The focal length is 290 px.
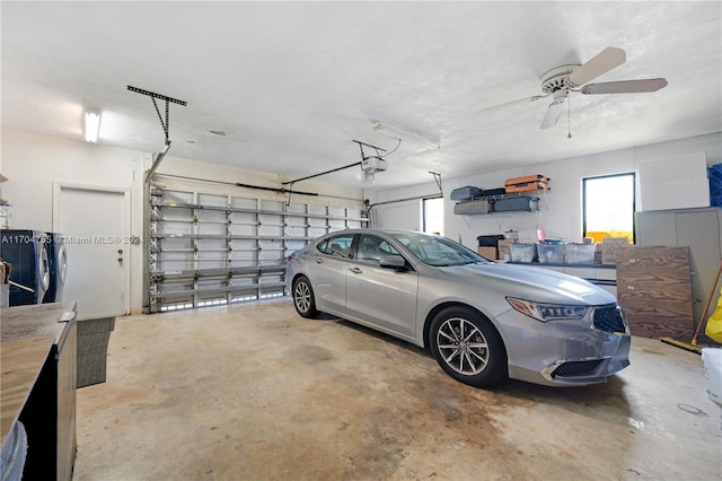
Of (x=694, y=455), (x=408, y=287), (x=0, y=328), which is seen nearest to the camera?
(x=0, y=328)

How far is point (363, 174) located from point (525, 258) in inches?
128

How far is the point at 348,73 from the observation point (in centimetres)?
262

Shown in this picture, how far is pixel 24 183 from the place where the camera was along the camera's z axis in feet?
13.3

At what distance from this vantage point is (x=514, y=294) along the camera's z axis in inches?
87.0

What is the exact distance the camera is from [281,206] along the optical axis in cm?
675

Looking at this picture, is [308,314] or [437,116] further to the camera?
[308,314]

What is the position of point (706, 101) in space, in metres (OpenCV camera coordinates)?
(3.67, -1.48, 3.11)

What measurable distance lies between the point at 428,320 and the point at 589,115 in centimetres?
317

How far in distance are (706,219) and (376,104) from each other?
14.1ft

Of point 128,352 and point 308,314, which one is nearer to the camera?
point 128,352

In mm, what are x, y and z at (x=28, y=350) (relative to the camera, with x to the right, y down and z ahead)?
(-955, 316, 841)

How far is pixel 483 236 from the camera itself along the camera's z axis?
6094 millimetres

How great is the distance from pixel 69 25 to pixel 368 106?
2.42 metres

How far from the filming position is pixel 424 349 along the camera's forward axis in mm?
3098

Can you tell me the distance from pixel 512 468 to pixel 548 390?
1.06 m

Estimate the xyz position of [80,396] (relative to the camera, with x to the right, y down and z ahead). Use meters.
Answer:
(-2.06, 1.15, 2.15)

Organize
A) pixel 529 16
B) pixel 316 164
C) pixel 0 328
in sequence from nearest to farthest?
1. pixel 0 328
2. pixel 529 16
3. pixel 316 164

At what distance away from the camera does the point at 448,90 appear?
115 inches

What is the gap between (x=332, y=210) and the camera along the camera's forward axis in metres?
7.74

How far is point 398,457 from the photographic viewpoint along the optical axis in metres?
1.56

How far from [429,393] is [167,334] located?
3.29m
